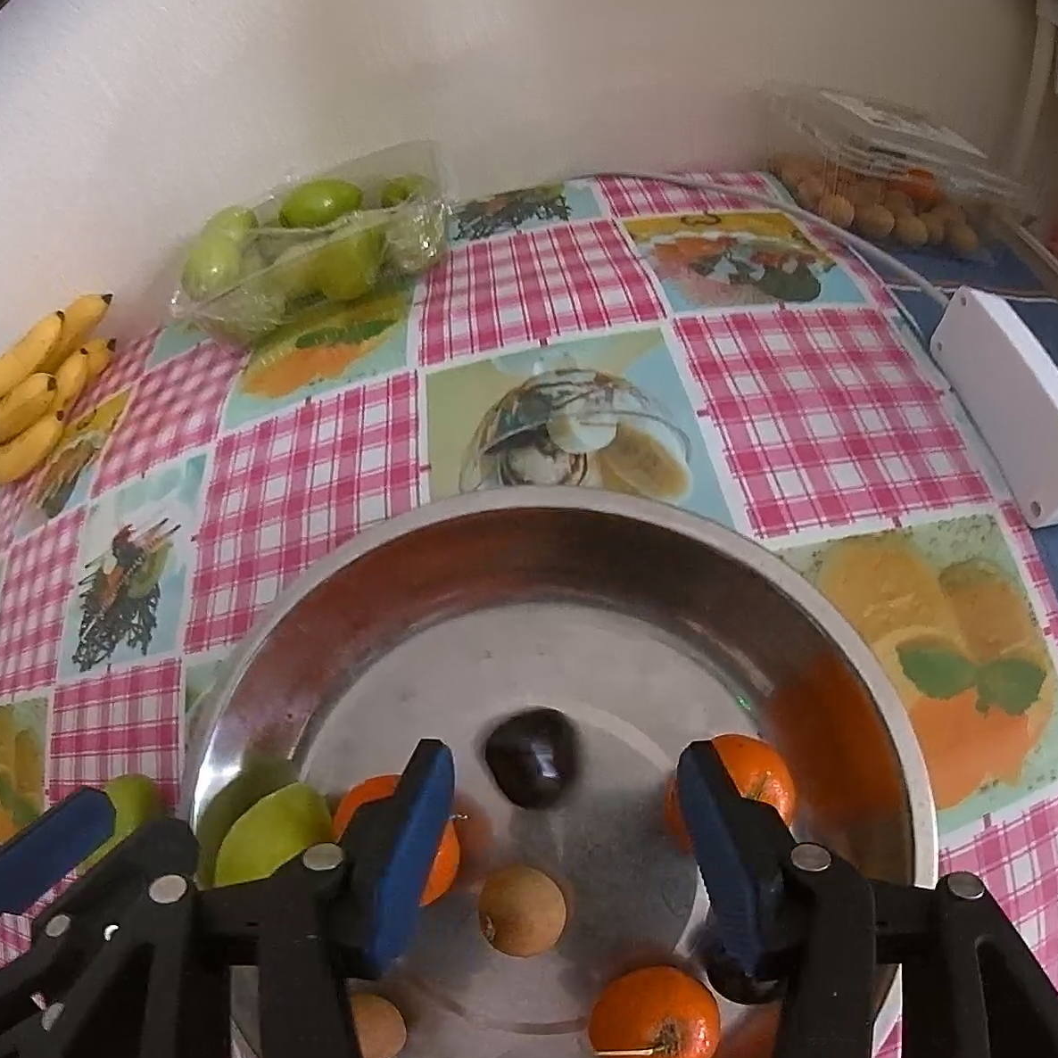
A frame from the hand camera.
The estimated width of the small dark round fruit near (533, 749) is 2.8cm.
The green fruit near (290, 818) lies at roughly 14.4cm from the camera.
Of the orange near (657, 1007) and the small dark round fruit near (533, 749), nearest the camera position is the orange.
